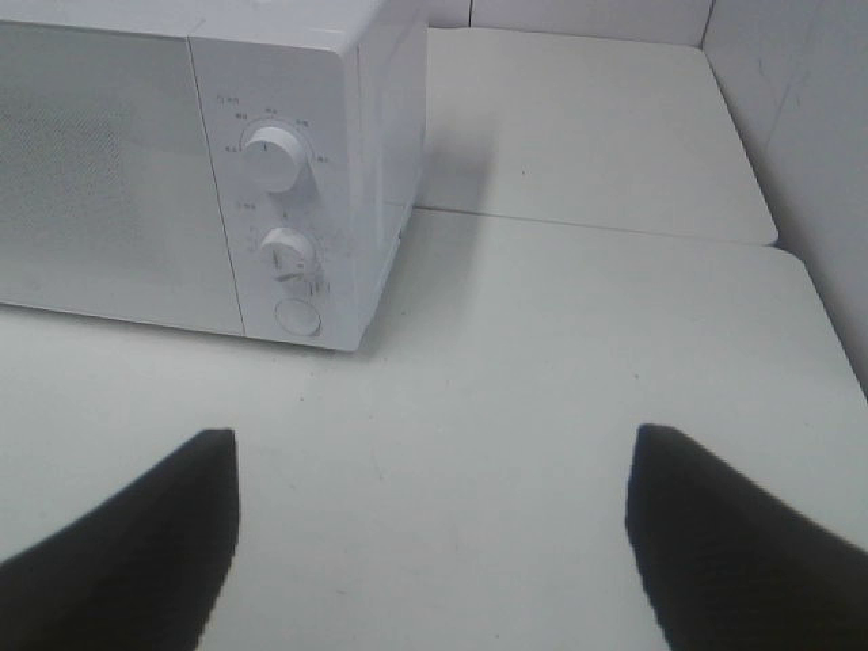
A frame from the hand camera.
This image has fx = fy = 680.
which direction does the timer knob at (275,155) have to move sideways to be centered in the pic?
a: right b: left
a
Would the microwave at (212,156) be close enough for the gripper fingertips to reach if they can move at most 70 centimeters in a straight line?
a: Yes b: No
a
